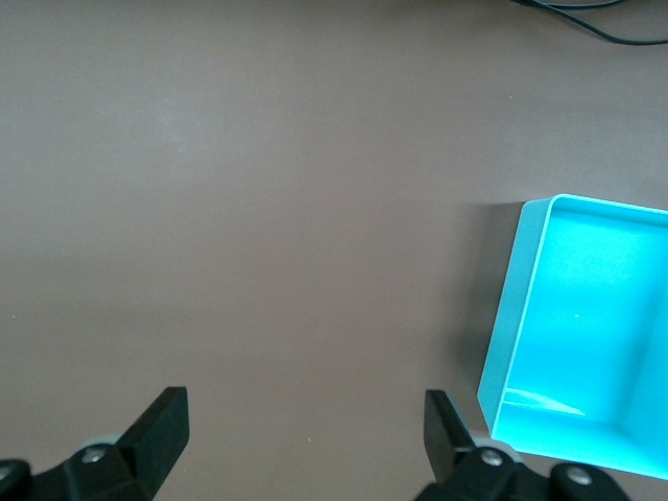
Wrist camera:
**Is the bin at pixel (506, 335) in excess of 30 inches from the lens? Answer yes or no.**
No

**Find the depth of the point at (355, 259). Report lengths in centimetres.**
58.0 centimetres

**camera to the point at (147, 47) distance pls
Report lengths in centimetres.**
55.3 centimetres

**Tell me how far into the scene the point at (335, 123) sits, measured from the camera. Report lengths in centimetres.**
55.4 centimetres

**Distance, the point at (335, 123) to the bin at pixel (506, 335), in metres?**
0.359 metres

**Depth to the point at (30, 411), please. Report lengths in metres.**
0.645 metres

